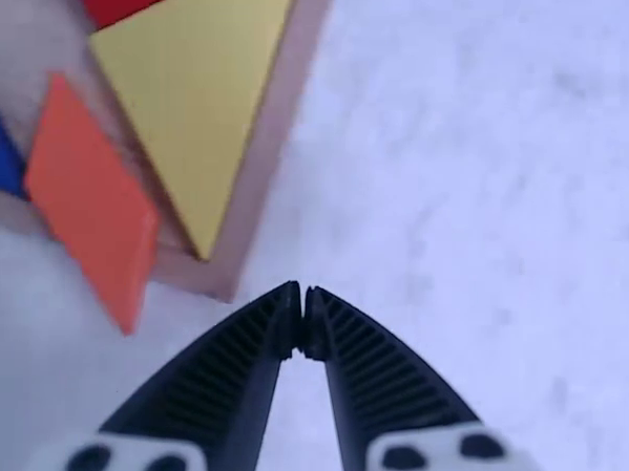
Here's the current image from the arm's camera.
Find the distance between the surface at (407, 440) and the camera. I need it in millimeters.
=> 79mm.
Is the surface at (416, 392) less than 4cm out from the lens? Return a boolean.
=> False
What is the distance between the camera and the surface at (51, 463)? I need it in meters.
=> 0.07m.
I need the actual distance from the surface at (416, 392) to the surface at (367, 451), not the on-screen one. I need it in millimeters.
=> 17mm.
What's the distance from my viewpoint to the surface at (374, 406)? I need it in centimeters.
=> 9cm.
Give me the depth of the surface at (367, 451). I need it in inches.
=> 3in.
